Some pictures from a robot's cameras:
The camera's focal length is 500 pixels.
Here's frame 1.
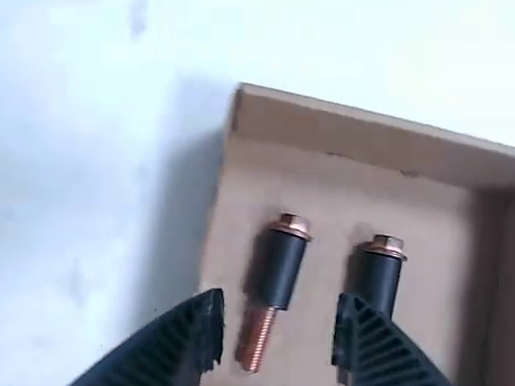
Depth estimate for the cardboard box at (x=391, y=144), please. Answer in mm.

That's 218mm.

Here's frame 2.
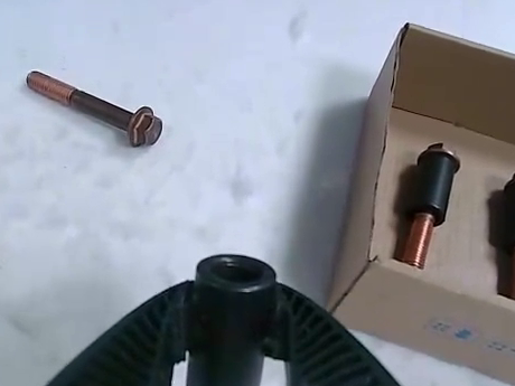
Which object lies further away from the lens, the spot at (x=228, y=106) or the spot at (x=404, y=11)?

The spot at (x=404, y=11) is further.

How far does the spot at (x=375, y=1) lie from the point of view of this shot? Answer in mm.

I'd say 347mm.

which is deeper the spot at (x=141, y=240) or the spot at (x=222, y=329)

the spot at (x=141, y=240)

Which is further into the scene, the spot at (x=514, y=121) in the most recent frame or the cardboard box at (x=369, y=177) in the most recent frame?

That would be the spot at (x=514, y=121) in the most recent frame.

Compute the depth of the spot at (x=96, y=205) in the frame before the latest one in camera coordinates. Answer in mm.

Its depth is about 229mm.

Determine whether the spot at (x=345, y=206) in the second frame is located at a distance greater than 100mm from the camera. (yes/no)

Yes.

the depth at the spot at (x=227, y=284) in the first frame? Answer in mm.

Close to 229mm.

